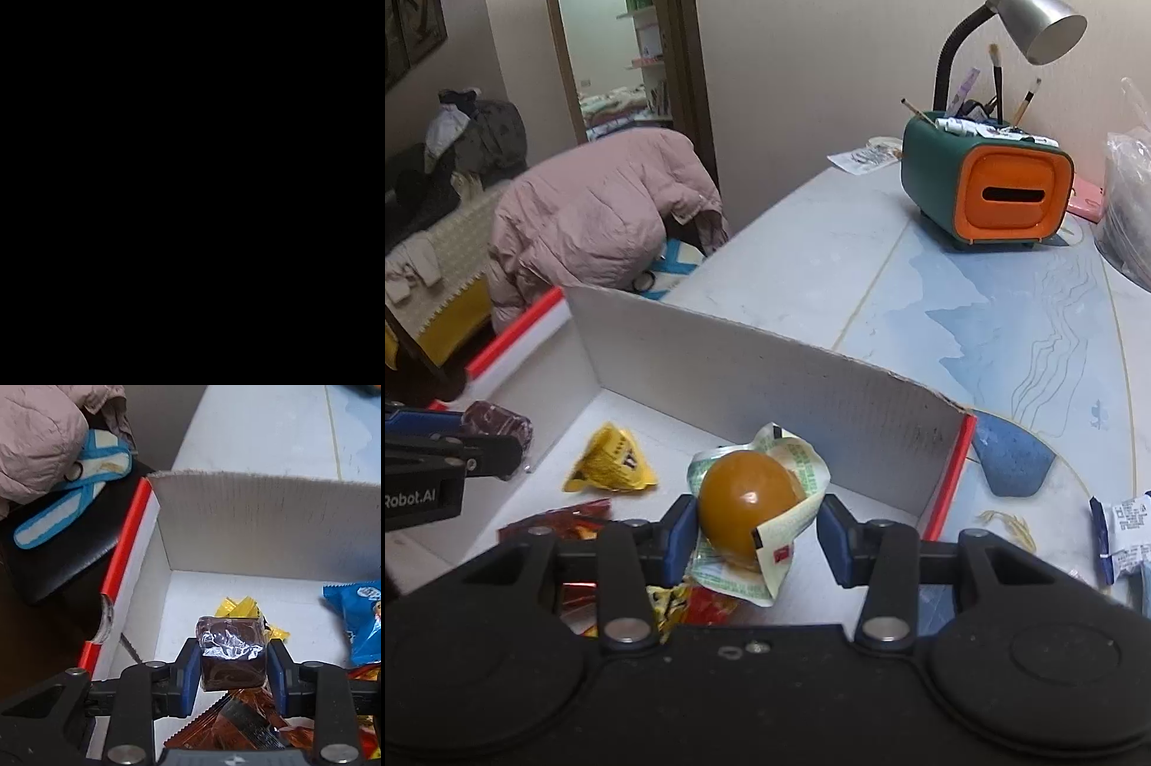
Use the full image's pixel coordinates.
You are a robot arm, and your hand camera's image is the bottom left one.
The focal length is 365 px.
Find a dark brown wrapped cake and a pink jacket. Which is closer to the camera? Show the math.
Dark brown wrapped cake: at (231, 655), depth ≈ 14.2 cm
Pink jacket: at (19, 430), depth ≈ 64.3 cm
Compare the depths: 14.2 < 64.3
Closer: dark brown wrapped cake
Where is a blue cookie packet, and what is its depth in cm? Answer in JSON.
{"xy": [377, 623], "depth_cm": 23.4}
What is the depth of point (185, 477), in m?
0.24
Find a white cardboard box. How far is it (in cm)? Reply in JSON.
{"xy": [314, 524], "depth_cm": 25.9}
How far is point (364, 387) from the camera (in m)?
0.53
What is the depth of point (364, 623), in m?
0.24
